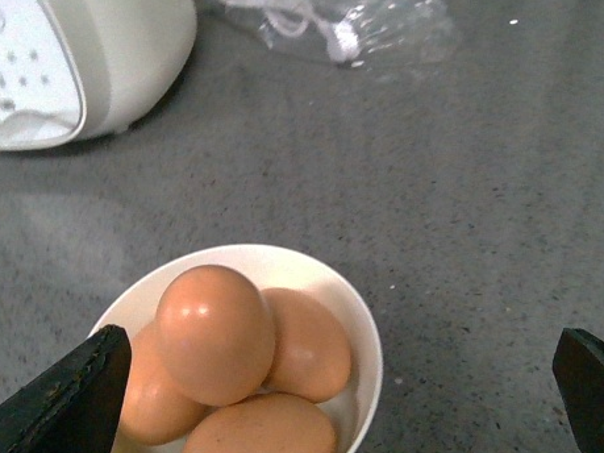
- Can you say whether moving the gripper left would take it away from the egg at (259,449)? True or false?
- false
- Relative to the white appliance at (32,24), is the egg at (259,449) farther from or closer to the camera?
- closer
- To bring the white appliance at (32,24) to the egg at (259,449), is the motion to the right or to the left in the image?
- right
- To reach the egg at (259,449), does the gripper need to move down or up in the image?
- down
